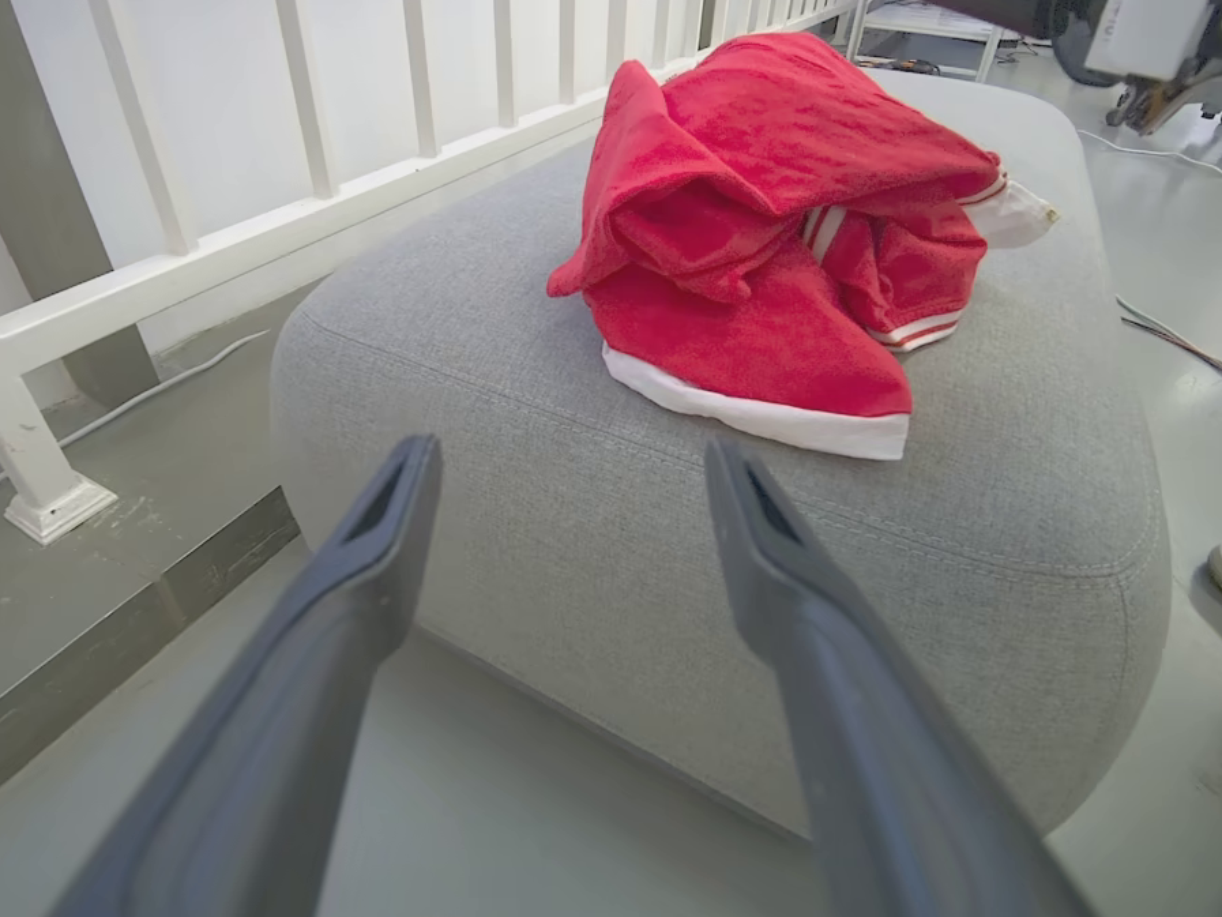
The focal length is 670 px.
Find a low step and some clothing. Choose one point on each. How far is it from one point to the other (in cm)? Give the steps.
Low step: at (22, 632), depth: about 52.2 cm
Clothing: at (769, 239), depth: about 31.0 cm
Offset across the image: about 58.8 cm
Depth offset = 52.2 - 31.0 = 21.2 cm
Total distance = sqrt(offset across the image^2 + depth offset^2) = sqrt(58.8^2 + 21.2^2) = 62.5 cm
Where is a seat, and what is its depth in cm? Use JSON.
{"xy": [635, 525], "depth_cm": 34.2}
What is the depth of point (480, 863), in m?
0.469
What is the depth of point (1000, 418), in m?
0.320
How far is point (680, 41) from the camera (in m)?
1.561
